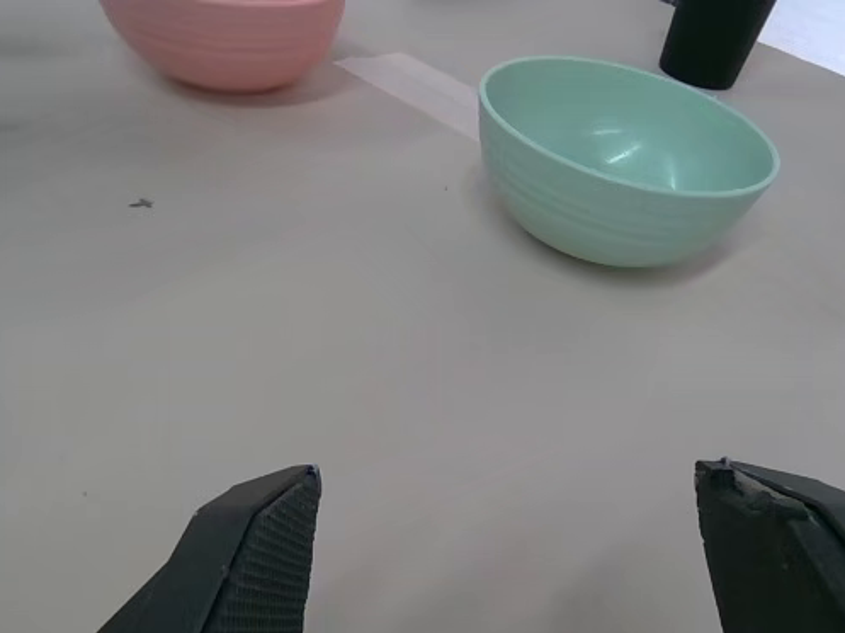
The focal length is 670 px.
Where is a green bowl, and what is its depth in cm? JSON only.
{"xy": [618, 162], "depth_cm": 33.8}
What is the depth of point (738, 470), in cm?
9.4
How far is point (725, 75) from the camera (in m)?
0.483
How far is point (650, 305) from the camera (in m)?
0.280
